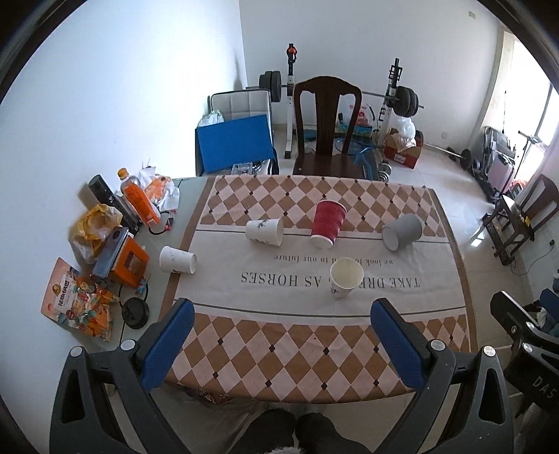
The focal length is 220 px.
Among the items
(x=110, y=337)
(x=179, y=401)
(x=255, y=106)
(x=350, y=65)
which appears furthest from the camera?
(x=350, y=65)

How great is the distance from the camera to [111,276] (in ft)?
1.488

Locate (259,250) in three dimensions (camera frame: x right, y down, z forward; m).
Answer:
(-0.059, 0.038, 0.585)

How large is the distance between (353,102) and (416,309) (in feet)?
6.481

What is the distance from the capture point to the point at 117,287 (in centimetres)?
52.1

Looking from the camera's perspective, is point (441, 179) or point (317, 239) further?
point (441, 179)

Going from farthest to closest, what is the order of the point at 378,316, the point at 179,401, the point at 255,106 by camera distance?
the point at 255,106
the point at 179,401
the point at 378,316

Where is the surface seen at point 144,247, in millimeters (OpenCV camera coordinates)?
(-449, 33, 606)

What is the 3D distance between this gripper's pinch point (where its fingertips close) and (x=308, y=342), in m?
0.379

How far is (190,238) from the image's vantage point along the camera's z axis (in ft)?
2.028

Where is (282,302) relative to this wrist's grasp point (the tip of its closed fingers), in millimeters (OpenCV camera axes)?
(5, 122, 371)

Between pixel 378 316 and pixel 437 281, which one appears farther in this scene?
pixel 437 281

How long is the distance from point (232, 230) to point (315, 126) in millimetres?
2201

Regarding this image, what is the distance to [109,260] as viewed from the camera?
429 mm

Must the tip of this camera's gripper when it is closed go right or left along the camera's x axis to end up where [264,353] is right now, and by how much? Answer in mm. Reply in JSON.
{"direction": "left", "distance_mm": 37}

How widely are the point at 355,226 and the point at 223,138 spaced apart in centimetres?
96.1

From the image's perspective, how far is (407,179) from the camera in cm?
182.6

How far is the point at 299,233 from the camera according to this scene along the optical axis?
2.012 feet

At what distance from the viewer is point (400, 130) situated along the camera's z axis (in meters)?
1.755

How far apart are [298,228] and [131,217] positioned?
0.570m

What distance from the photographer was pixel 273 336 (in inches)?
17.88

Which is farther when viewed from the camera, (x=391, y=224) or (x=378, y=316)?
(x=391, y=224)

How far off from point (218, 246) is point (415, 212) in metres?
0.664

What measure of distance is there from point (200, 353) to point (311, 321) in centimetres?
27.5

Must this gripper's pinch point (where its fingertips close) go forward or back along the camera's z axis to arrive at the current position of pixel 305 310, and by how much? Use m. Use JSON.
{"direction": "forward", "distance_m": 0.356}

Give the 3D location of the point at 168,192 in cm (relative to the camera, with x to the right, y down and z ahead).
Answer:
(-42.3, -16.8, 72.0)

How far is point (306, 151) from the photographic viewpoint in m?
1.463
